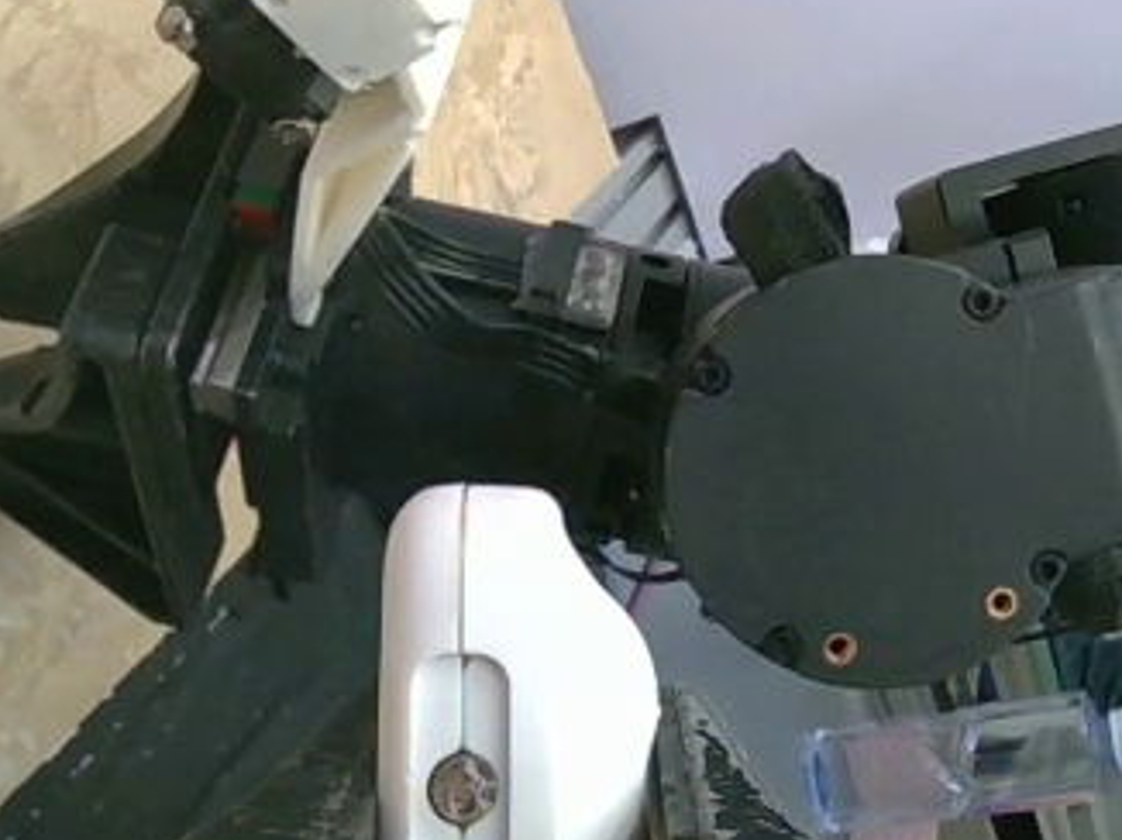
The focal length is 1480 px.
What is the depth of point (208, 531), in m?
0.275
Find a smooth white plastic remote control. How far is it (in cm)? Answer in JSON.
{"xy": [511, 669], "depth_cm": 11.8}
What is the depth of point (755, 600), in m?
0.190
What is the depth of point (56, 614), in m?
0.347
